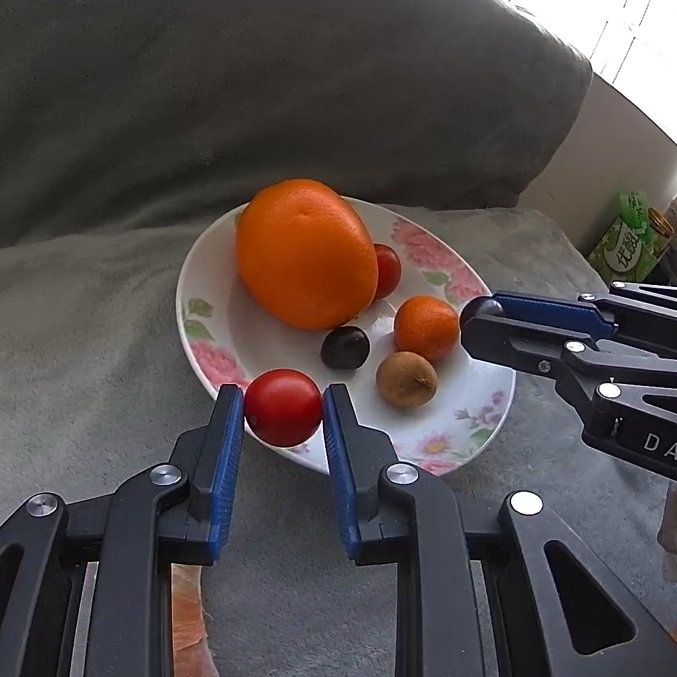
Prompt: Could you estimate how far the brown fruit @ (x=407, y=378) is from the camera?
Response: approx. 18.2 centimetres

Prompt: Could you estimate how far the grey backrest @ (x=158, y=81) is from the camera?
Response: approx. 20.7 centimetres

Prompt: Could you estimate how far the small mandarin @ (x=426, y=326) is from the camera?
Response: approx. 20.1 centimetres

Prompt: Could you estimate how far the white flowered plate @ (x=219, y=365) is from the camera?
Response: approx. 16.7 centimetres

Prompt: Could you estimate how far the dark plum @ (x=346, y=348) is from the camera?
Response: approx. 19.5 centimetres

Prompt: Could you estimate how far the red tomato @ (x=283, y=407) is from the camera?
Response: approx. 11.8 centimetres

